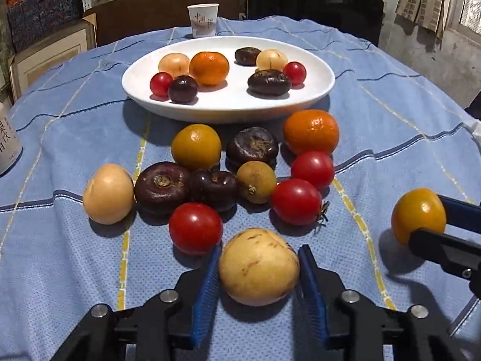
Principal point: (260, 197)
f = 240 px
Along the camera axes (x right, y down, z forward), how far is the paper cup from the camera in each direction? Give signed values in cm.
(-12.2, -39.4, 40.5)
